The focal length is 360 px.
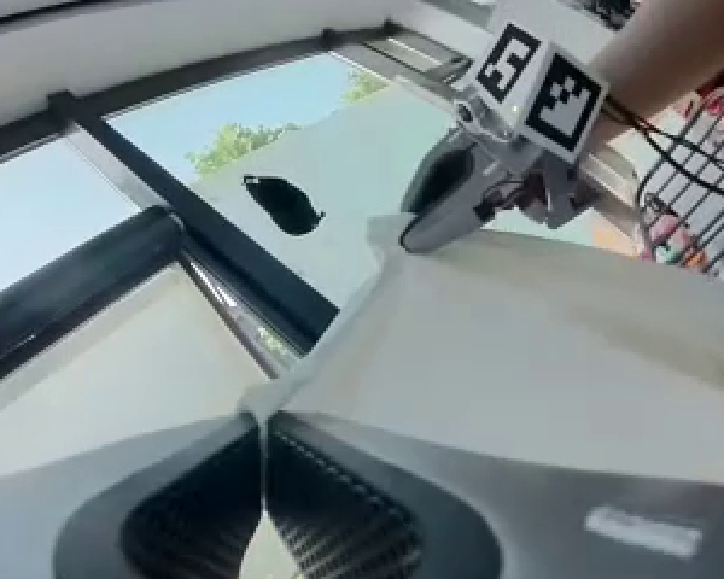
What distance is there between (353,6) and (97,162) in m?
2.012

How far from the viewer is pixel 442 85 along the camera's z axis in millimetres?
1846

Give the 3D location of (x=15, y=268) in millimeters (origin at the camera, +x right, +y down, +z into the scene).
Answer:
(-787, -24, 597)

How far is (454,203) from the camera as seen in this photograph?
0.288 metres

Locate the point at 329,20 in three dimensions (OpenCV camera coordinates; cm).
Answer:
(-10.9, -160.1, 185.6)

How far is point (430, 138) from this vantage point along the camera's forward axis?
1601mm

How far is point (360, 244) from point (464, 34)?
2283 mm

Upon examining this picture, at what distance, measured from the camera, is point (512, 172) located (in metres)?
0.255

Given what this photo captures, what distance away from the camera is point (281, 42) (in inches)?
63.80

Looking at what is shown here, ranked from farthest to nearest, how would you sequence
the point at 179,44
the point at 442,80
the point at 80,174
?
the point at 442,80, the point at 179,44, the point at 80,174

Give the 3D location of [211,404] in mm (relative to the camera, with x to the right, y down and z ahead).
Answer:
(-301, 249, 709)

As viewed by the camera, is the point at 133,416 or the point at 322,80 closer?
the point at 133,416

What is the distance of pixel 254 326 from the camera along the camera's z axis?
2.471 feet

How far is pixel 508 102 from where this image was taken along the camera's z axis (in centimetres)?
23.1

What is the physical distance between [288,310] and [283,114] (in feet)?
3.148

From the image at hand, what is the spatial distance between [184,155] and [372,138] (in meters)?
0.764

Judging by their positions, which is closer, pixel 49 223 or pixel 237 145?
pixel 49 223

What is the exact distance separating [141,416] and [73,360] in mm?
183

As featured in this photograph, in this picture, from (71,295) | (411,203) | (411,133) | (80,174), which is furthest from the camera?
(411,133)

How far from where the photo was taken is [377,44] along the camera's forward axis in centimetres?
235.0

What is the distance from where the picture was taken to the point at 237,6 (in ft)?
3.926

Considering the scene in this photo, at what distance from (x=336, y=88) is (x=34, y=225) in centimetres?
146.1

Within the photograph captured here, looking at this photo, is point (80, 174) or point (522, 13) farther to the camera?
point (522, 13)
